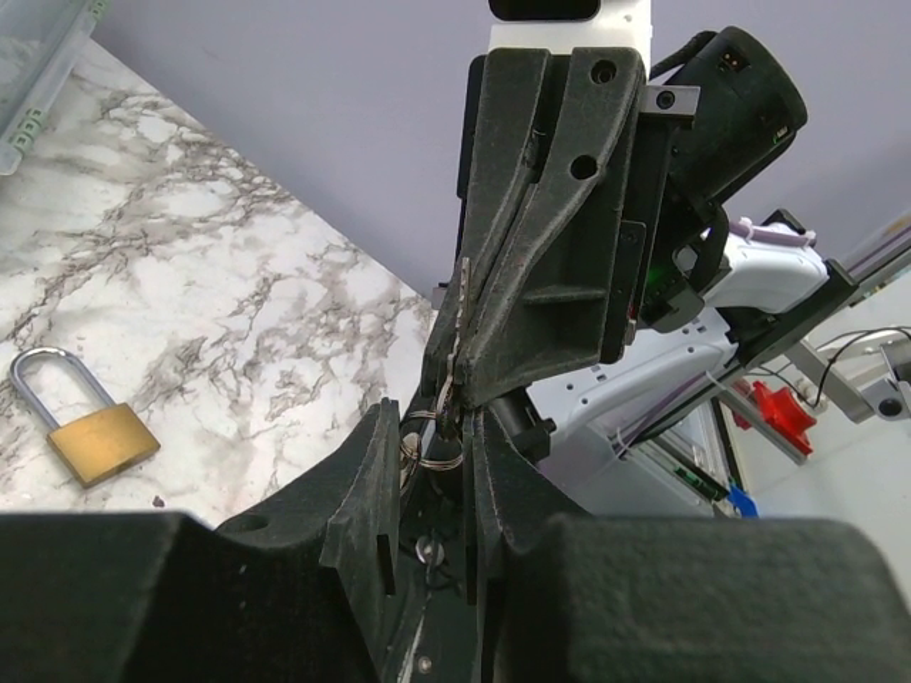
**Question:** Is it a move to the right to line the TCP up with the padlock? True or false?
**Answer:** false

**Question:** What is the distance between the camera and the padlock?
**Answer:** 39.6 centimeters

